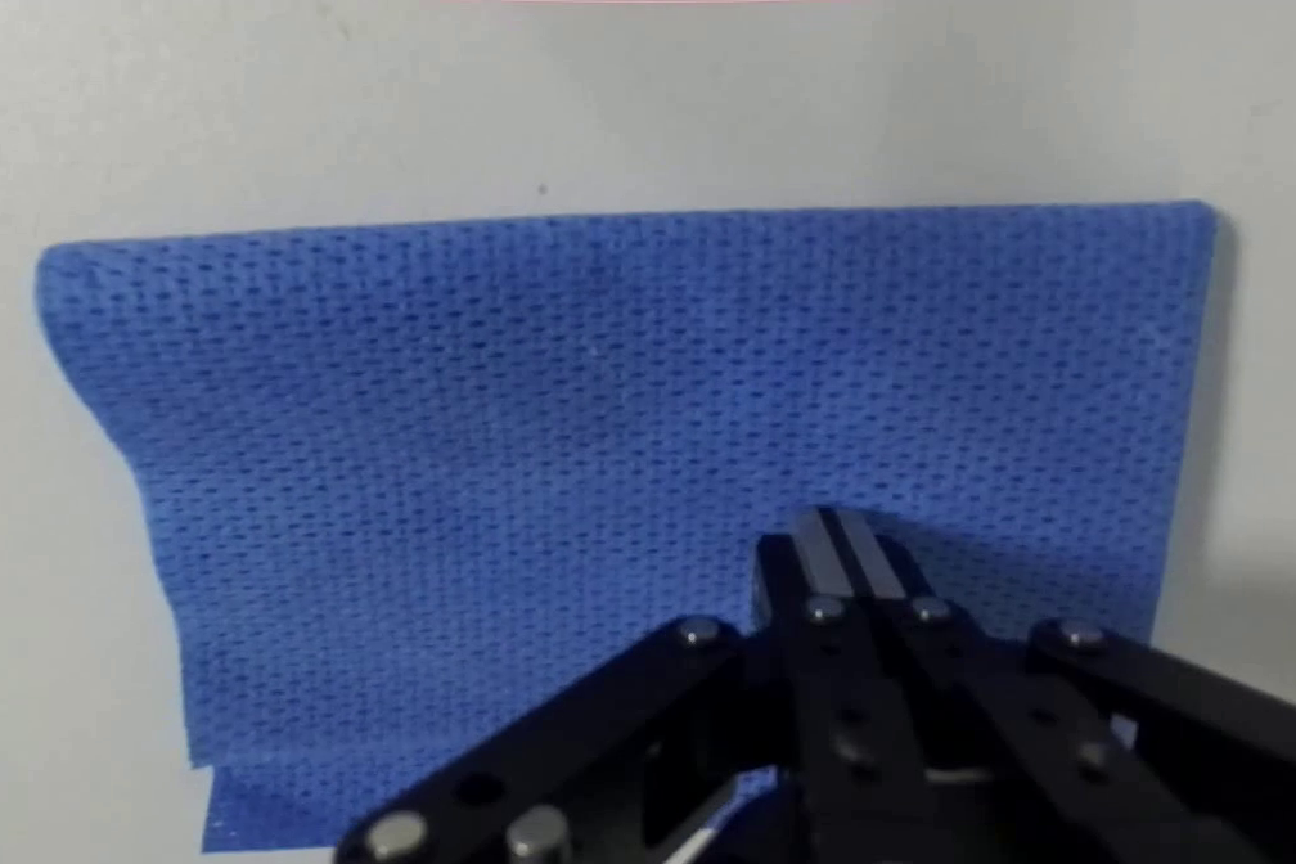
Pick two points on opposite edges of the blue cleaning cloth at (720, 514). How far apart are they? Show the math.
Physical size ≈ 19.1 cm
Opposite edges: (154, 547), (1174, 488)
Size in pixels = √((1174 − 154)² + (547 − 488)²) = 1022 px
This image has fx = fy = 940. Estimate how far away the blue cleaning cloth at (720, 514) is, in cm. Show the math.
Distance = focal length × physical size / size in pixels = 940 × 19.1 / 1022 = 17.6 cm
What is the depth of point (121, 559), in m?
0.188
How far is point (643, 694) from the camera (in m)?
0.107
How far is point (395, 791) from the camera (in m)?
0.200
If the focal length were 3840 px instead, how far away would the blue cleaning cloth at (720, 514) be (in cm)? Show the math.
Distance = focal length × physical size / size in pixels = 3840 × 19.1 / 1022 = 71.8 cm
